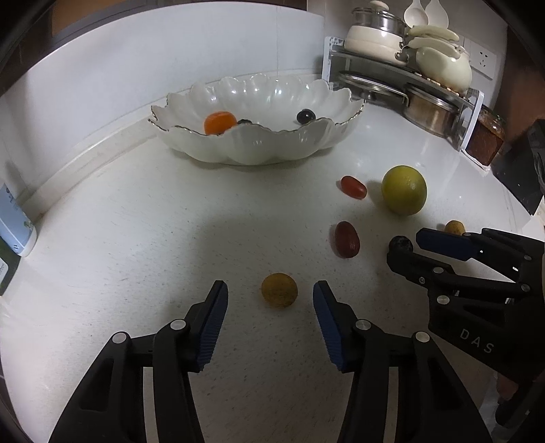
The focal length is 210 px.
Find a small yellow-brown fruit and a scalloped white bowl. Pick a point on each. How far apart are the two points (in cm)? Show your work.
Small yellow-brown fruit: at (279, 290), depth ≈ 12.3 cm
Scalloped white bowl: at (259, 147), depth ≈ 17.0 cm
Gap across the image ≈ 10.9 cm
Depth gap = 17.0 - 12.3 = 4.7 cm
Total distance = √(gap across the image² + depth gap²) = √(10.9² + 4.7²) = 11.9 cm
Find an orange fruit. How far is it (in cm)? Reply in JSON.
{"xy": [220, 123], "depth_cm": 23.6}
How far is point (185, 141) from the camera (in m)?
0.17
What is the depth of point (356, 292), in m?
0.14
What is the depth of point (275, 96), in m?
0.32
